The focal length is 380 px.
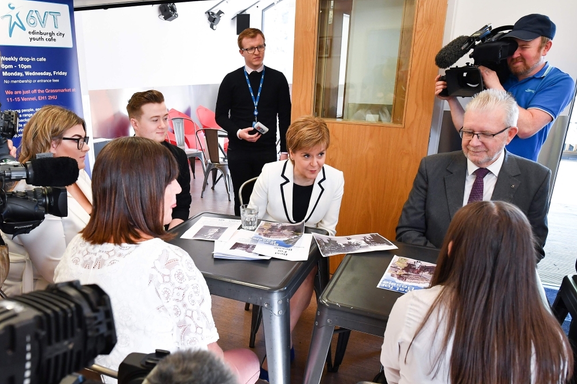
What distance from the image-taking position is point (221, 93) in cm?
307

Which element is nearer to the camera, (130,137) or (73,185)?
(130,137)

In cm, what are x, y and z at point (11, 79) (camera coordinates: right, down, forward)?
(-244, -99, 334)

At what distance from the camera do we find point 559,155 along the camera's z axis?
2.43m

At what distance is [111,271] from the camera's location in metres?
0.94

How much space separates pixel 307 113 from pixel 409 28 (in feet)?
2.86

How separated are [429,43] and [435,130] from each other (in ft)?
1.89

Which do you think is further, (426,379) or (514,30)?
(514,30)

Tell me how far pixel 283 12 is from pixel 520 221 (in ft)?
20.7

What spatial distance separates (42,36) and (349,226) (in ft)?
10.8

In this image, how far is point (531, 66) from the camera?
76.3 inches

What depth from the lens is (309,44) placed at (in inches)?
106

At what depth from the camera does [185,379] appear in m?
0.25

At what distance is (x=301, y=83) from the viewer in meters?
2.78

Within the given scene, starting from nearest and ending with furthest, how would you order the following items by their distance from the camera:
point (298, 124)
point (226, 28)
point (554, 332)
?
point (554, 332) → point (298, 124) → point (226, 28)

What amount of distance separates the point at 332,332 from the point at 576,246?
3.36 metres

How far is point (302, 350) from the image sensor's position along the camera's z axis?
6.94 feet

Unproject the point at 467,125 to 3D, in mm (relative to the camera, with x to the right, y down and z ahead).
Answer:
(778, -290, 1653)

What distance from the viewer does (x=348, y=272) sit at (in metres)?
1.41

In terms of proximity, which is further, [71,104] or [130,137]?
[71,104]

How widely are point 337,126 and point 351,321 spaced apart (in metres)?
1.78

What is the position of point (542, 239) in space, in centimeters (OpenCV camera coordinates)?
(117, 22, 174)

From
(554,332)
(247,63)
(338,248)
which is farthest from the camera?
(247,63)
